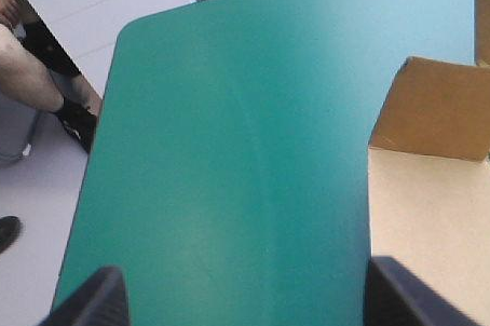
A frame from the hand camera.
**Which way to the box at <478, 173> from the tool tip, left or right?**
right

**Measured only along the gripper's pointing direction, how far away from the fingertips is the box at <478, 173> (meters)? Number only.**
0.281

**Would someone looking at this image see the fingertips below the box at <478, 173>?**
yes

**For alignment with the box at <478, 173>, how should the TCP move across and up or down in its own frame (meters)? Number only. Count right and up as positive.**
[0.185, -0.084]

